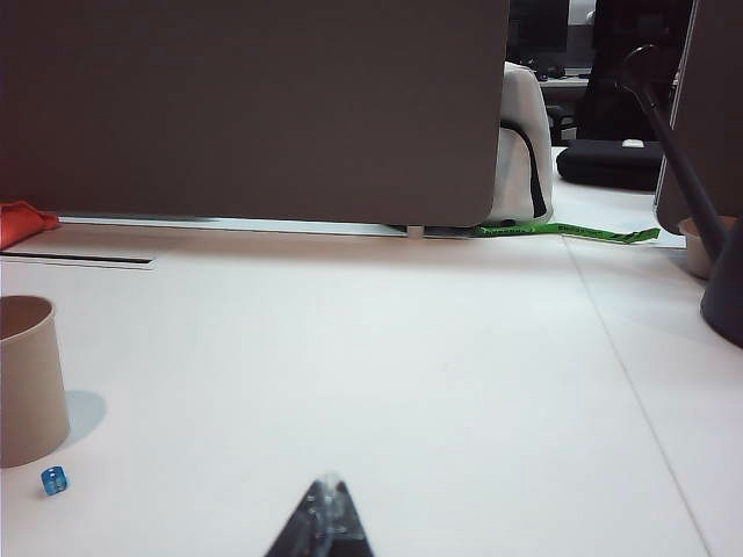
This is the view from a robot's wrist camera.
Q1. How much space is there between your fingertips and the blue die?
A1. roughly 30.0 cm

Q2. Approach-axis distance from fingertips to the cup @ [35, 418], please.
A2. roughly 17.3 cm

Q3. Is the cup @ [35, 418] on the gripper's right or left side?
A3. left

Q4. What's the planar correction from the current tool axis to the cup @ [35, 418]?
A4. left: 21.2 cm; down: 17.0 cm

